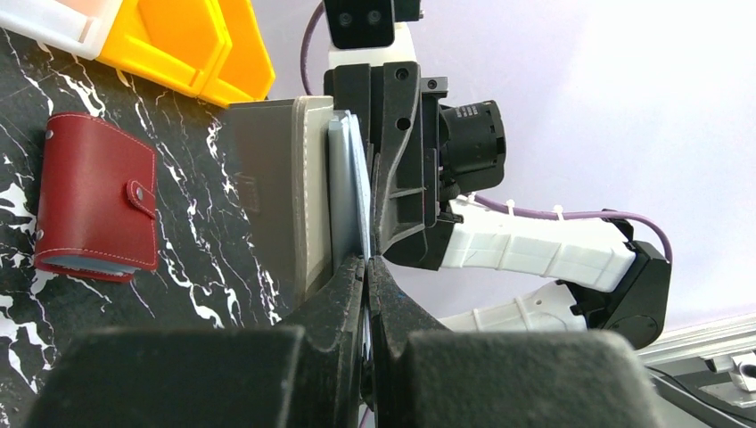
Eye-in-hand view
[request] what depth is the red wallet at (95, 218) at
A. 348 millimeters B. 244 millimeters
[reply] B
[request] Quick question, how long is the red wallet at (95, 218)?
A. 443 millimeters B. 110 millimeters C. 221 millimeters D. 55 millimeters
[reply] B
